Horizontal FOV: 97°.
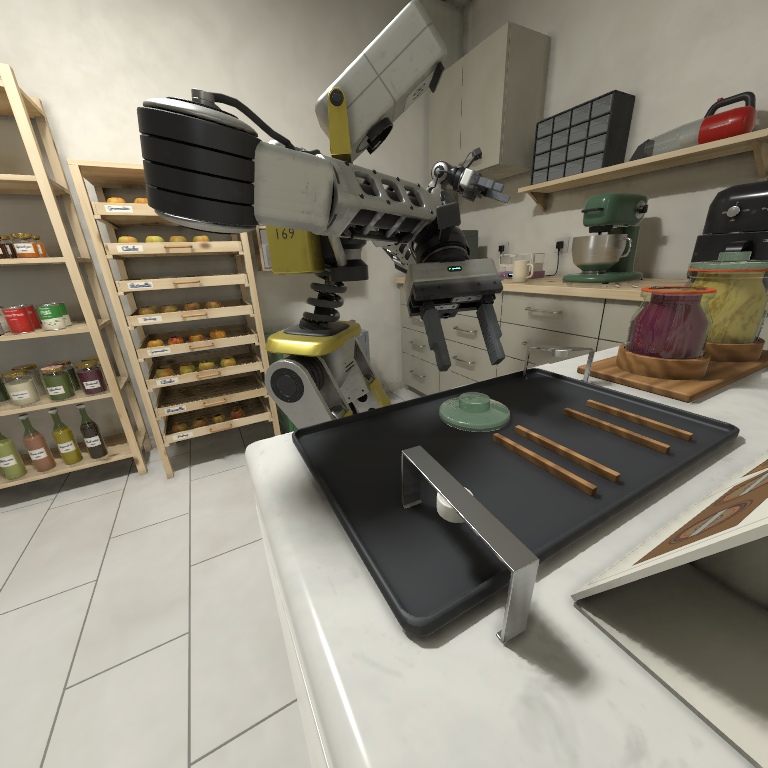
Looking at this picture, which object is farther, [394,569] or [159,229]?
[159,229]

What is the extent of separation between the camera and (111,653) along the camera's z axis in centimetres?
97.4

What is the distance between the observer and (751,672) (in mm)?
154

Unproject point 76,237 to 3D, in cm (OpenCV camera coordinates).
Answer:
(-148.8, -70.9, 163.0)

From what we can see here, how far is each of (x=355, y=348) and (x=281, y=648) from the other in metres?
0.89

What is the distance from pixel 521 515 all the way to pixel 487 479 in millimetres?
46

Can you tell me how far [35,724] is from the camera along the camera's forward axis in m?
0.83

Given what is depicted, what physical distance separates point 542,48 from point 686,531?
2.54m

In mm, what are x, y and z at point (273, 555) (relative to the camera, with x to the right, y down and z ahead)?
(-80, 125, 245)

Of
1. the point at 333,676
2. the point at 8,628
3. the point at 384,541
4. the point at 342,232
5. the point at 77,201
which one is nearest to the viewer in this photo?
the point at 333,676

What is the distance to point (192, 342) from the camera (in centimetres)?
164.0

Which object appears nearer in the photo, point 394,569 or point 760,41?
point 394,569

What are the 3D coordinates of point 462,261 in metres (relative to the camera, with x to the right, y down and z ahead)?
(0.097, -0.152, 0.417)

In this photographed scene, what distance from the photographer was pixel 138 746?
2.564 feet

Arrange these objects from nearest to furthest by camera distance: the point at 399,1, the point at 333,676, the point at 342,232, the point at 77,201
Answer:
the point at 333,676 → the point at 342,232 → the point at 77,201 → the point at 399,1

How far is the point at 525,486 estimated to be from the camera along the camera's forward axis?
0.28 m

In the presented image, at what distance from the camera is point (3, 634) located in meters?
1.04

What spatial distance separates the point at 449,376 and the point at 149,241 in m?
1.73

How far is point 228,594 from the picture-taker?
1.13m

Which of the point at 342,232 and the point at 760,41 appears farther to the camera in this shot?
the point at 760,41

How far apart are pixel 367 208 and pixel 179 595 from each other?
1.37m

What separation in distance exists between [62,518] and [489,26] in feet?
11.68

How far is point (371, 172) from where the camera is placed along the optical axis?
35.8 centimetres
